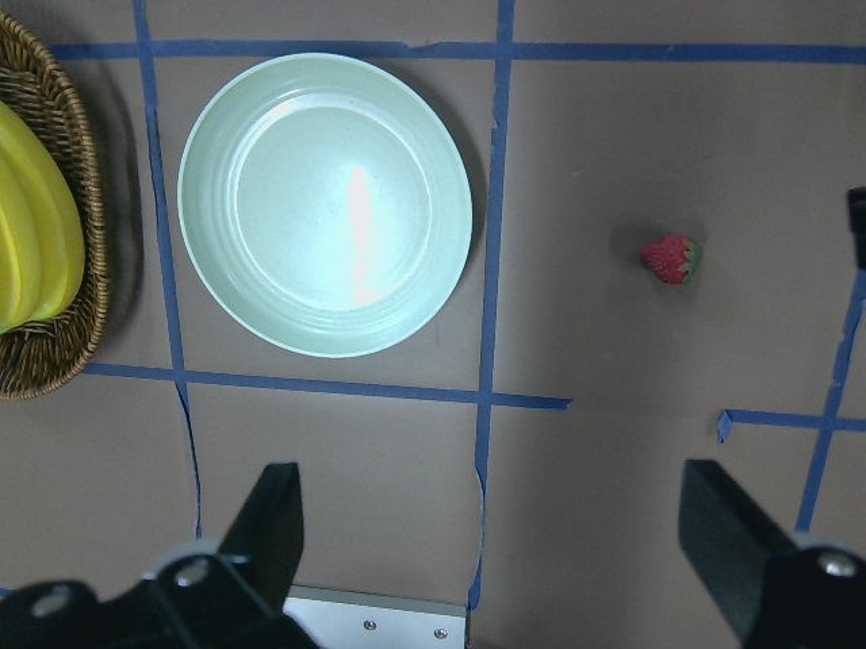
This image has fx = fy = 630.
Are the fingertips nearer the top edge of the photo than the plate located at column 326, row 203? No.
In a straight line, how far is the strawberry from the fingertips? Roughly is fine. The distance from the fingertips to the strawberry is 0.28 m.
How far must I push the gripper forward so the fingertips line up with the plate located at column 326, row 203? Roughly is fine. For the fingertips to be even with the plate located at column 326, row 203, the arm must advance 0.28 m.
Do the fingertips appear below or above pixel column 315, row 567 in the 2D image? In the 2D image, the fingertips are above pixel column 315, row 567.
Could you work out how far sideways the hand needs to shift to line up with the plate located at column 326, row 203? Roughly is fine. The arm's lateral step to align the jaws with the plate located at column 326, row 203 is 0.10 m left.
